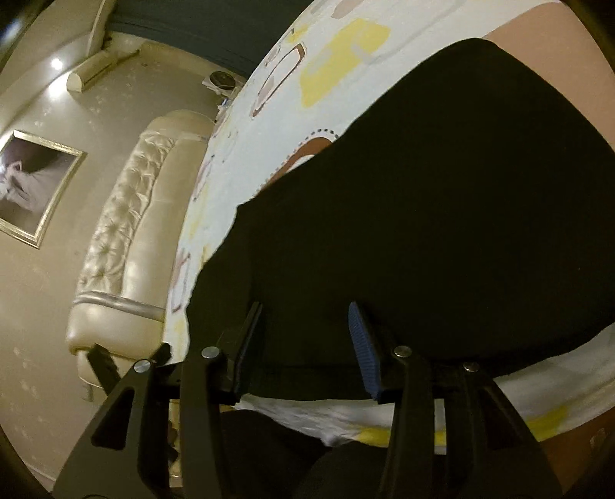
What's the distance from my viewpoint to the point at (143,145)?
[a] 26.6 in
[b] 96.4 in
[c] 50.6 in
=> [c] 50.6 in
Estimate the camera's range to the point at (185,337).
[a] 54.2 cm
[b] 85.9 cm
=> [a] 54.2 cm
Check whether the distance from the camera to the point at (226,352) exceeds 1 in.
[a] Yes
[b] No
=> [a] Yes
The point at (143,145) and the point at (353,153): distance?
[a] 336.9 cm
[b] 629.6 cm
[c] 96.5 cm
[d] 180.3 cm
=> [d] 180.3 cm
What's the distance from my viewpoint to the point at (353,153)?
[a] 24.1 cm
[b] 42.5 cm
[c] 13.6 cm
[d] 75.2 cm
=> [c] 13.6 cm
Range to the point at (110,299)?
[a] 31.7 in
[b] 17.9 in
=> [a] 31.7 in
